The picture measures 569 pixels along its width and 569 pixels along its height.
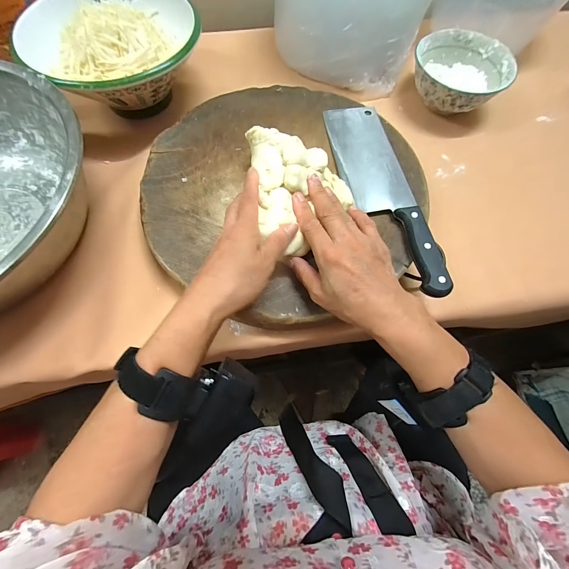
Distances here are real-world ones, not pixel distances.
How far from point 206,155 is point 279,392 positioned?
0.813 meters

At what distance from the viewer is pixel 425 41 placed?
437mm

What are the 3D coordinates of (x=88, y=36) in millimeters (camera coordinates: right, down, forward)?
(-245, -311, 348)

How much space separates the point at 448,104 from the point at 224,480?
0.602 meters

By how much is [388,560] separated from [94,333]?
34.2 centimetres

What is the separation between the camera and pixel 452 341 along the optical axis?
245mm

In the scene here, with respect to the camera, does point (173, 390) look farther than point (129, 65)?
No

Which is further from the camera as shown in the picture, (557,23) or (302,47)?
(557,23)

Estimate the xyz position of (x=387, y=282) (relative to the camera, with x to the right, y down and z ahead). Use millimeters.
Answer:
(92, -2, 247)

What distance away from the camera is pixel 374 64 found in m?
0.449

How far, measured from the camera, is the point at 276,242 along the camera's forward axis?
0.835 feet

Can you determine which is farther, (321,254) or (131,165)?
(131,165)

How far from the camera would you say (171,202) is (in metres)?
0.339

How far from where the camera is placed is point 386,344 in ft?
0.798

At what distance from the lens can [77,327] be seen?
31.8 centimetres

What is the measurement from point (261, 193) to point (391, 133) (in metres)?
0.238

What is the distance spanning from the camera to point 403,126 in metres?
0.454

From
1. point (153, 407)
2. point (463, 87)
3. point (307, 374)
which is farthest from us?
point (307, 374)

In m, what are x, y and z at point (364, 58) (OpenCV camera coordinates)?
(0.125, -0.354, 0.435)

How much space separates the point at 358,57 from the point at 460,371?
0.470m

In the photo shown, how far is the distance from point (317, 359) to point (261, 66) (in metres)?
0.874

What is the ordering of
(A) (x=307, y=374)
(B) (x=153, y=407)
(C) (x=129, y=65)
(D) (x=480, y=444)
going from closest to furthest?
(B) (x=153, y=407), (D) (x=480, y=444), (C) (x=129, y=65), (A) (x=307, y=374)

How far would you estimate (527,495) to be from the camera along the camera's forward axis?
0.653 feet
